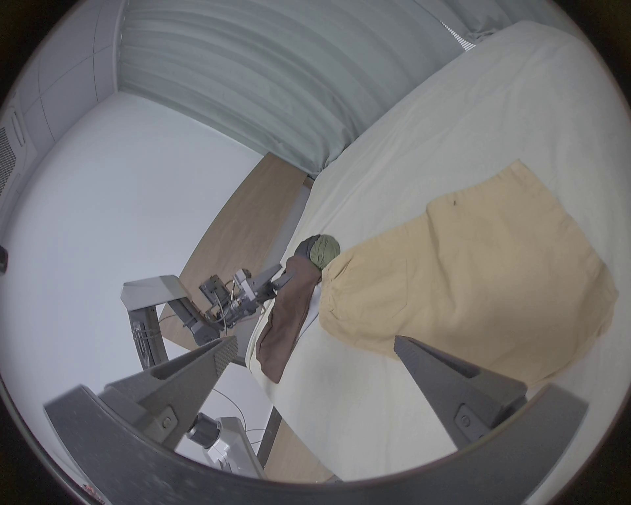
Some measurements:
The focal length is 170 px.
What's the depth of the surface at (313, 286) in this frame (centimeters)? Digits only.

48.6

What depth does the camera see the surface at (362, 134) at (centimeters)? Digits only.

97.1

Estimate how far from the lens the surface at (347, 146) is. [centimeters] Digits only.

109.9

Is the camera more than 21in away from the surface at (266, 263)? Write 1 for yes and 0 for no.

1

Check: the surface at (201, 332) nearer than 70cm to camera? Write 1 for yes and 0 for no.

1

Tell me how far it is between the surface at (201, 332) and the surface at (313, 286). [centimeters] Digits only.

31.3

